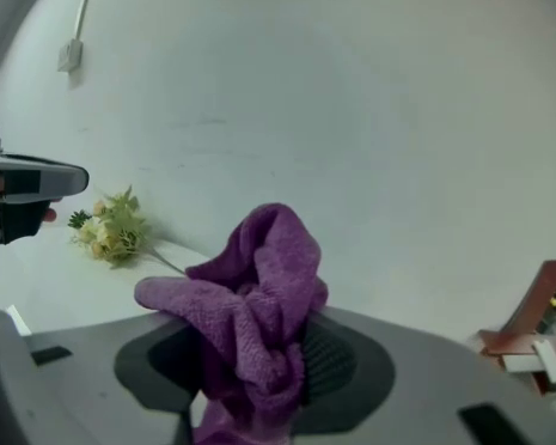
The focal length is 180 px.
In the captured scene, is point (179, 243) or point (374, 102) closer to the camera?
point (374, 102)

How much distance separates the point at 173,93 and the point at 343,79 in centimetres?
32.1

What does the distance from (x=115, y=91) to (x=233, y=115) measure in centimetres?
33.3

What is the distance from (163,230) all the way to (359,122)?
0.476 m

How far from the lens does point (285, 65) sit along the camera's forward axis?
245mm

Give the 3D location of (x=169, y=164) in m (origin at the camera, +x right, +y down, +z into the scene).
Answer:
(-0.231, -0.123, 0.330)

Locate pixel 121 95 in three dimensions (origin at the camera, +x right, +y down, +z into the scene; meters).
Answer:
(-0.362, -0.300, 0.272)

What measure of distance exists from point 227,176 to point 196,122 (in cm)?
12.4

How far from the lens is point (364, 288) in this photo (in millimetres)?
390

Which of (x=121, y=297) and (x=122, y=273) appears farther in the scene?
(x=122, y=273)

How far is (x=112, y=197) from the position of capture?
12.24 inches

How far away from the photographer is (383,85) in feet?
0.793

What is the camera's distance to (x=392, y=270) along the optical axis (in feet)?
1.208

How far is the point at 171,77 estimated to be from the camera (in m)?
0.259

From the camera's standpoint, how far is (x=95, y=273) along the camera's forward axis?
0.252 meters

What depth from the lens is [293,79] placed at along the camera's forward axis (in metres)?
0.254

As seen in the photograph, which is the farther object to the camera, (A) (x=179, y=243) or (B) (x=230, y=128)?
(A) (x=179, y=243)

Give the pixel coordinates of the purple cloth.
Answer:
(262,262)
